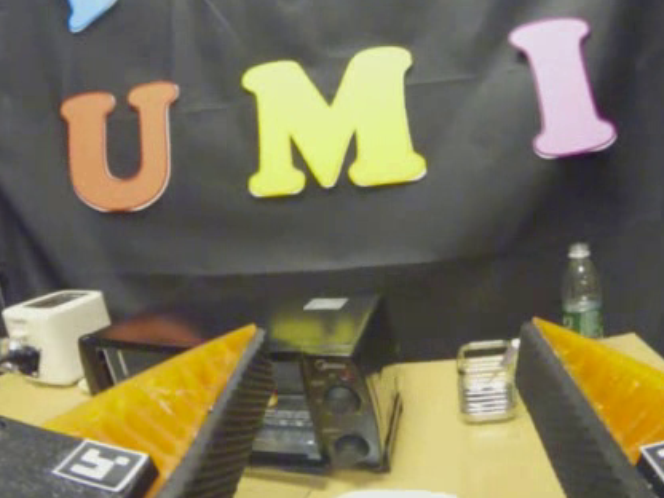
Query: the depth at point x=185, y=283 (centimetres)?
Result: Close to 110.2 centimetres.
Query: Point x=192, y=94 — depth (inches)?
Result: Depth: 41.7 inches.
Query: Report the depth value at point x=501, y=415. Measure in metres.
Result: 0.627 metres.
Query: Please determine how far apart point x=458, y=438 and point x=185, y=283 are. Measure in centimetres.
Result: Somewhere around 70.6 centimetres.
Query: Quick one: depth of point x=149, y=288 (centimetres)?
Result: Looks like 112.4 centimetres.
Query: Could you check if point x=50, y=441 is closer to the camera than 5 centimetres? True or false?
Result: False.
